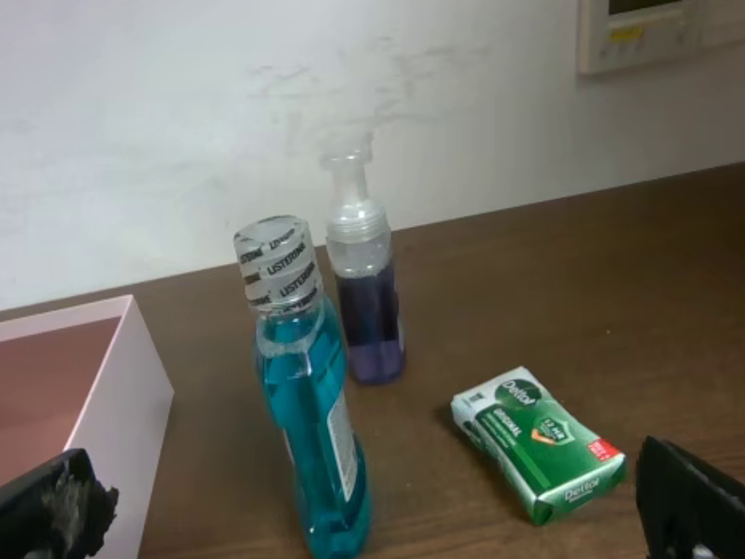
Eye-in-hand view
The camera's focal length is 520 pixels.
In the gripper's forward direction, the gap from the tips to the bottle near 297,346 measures 0.111 meters.
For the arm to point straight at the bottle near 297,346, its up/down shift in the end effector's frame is 0.039 meters down.
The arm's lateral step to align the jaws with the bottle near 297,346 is 0.020 meters left.
